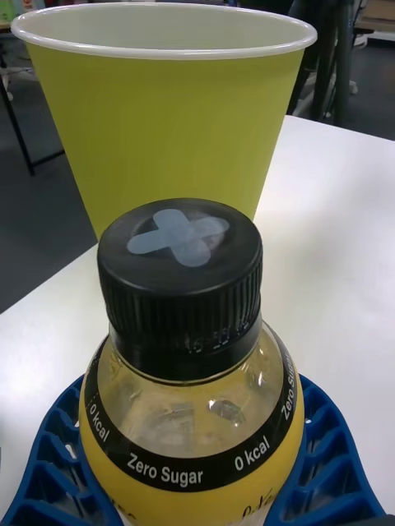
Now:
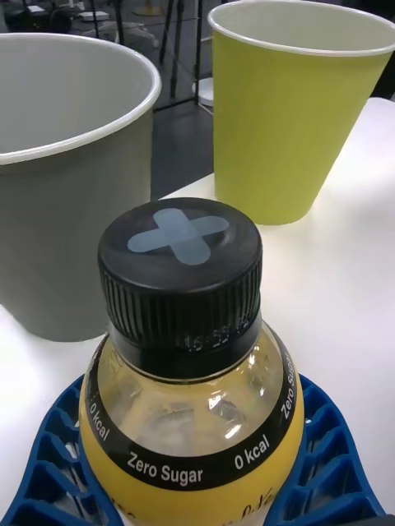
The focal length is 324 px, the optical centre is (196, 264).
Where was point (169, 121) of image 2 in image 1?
hidden
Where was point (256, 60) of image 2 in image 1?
[93, 80]
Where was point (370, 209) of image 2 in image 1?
[310, 251]
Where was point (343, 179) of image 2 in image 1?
[269, 216]
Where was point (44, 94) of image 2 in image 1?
out of view
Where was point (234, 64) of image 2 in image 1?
[65, 92]
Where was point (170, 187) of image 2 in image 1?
[86, 236]
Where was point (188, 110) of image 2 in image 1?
hidden
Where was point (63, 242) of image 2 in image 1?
out of view
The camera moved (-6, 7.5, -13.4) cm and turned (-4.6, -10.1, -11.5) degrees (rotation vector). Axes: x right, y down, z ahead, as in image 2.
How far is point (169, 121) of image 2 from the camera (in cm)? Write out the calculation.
Match in image 1: hidden, so can't triangulate
Depth by eye ≈ 214.5 cm
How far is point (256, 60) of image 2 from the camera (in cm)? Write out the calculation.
Match in image 1: (93, 80)
Lens distortion: small
Corrected for the turn = (93, 80) rotated by (4.6, 10.1, 11.5) degrees = (191, 38)
Disparity in x = 191 - 256 = -65 px
Pixels from centre = 191 - 196 = -5 px
Depth = (focal length · move right - pixels from centre · move ahead) / disparity = (324 · (-6) - (-5) · (-13.4)) / (-65) = (-1944 - 67) / (-65) = -2011 / (-65) = 30.9 cm
